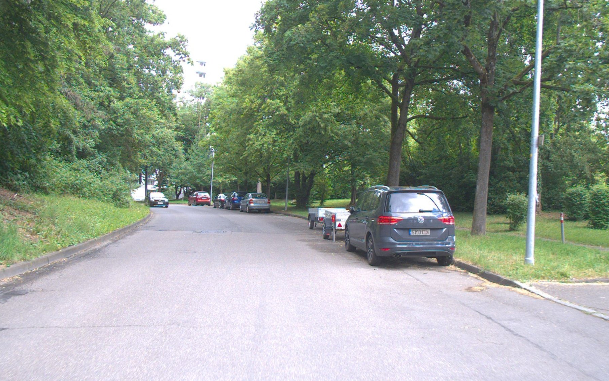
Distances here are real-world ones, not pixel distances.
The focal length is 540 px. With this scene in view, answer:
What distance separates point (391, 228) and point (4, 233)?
25.9 ft

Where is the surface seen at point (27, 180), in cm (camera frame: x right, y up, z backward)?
(-935, 31, -1848)

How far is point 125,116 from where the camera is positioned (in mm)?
32823

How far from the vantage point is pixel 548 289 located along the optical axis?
839 cm

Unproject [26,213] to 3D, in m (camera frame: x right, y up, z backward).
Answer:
(-7.81, -0.61, -15.34)

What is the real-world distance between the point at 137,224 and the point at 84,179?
493cm

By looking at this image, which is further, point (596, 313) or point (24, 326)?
point (596, 313)

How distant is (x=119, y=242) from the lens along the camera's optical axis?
15818 millimetres

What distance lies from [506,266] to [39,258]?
906 cm

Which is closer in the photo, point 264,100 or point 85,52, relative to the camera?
point 85,52

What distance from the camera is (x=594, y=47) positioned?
43.5 feet

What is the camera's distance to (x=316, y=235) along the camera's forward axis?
18.9 m

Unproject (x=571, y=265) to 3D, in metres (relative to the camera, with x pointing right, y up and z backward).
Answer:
(4.90, -1.31, -9.94)

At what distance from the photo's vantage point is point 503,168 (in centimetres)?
3448

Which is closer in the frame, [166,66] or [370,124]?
[166,66]

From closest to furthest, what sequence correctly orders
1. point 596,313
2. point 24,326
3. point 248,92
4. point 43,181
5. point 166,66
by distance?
point 24,326
point 596,313
point 43,181
point 166,66
point 248,92

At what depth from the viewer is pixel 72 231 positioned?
14.8m

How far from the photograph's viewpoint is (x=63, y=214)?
1677cm

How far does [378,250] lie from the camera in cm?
1122

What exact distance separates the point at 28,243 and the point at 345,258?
6.76 metres

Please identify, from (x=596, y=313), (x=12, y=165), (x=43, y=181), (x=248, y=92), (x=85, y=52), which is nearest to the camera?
(x=596, y=313)

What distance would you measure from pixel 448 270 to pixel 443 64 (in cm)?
1463

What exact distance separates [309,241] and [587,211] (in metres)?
19.1
